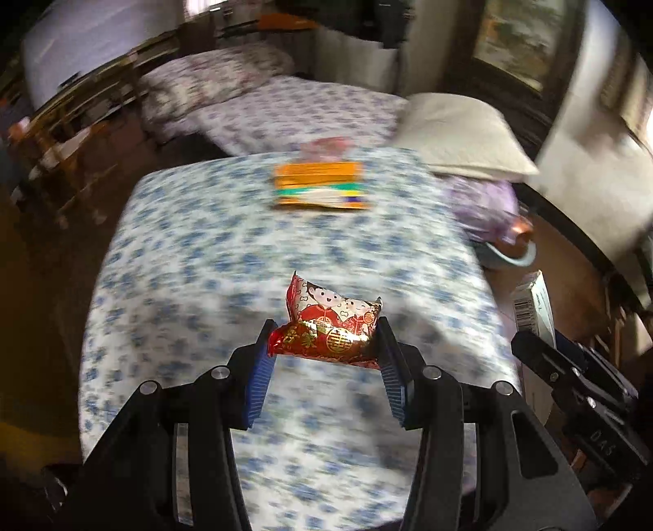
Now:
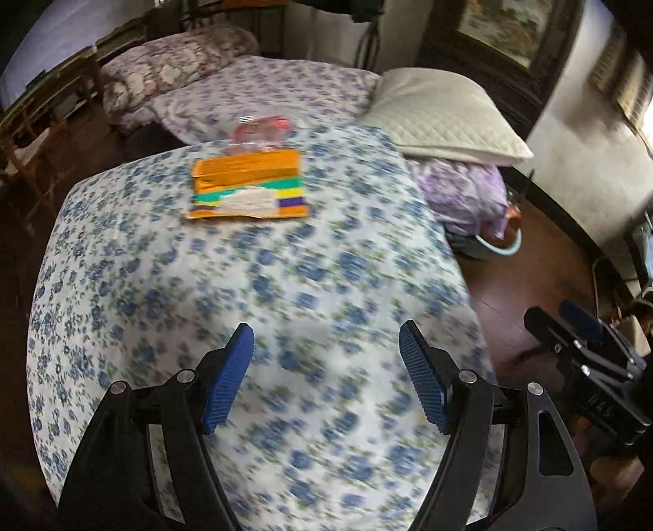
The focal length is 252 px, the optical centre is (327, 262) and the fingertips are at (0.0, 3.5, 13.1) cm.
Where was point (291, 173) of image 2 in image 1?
[354, 179]
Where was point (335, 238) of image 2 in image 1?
[383, 225]
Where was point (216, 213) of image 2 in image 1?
[301, 201]
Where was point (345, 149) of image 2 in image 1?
[388, 165]
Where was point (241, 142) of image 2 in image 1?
[310, 154]
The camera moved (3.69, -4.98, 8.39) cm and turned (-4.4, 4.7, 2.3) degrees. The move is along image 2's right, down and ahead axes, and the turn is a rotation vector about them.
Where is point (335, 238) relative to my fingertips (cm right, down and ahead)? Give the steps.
Same point in image 1: (383, 225)
Lens distortion: small
Without the rotation = (383, 225) rotated by (4.4, -4.7, -2.3) degrees = (360, 204)
Parallax in y = 204 − 238 = -34 px
Pixels from centre = 204 − 262 = -58 px
Depth = (focal length × move down − pixels from centre × move ahead) / parallax = (252 × (-4.98) − (-58) × 8.39) / (-34) = (-1254.96 − (-486.62)) / (-34) = -768.34 / (-34) = 22.6 cm
Right of the camera = (x − centre x) × depth / focal length = (335 − 327) × 22.6 / 252 = 0.7 cm
Down from the camera = (y − centre y) × depth / focal length = (238 − 262) × 22.6 / 252 = -2.2 cm
From the fingertips = (right, down, depth) − fingertips = (0.7, -2.2, 22.6) − (0.0, 3.5, 13.1) = (0.7, -5.7, 9.5) cm
If I closed now, would that point be between the fingertips? no
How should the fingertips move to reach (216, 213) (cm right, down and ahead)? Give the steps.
Same point in image 1: (301, 201)
Lens distortion: too large to triangulate
Estimated depth ≈ 19.6 cm
Right of the camera ≈ -9.4 cm
Down from the camera ≈ -4.1 cm
From the fingertips = (right, down, depth) − fingertips = (-9.4, -4.1, 19.6) − (0.0, 3.5, 13.1) = (-9.4, -7.6, 6.5) cm
If I closed now, would that point be between the fingertips? no
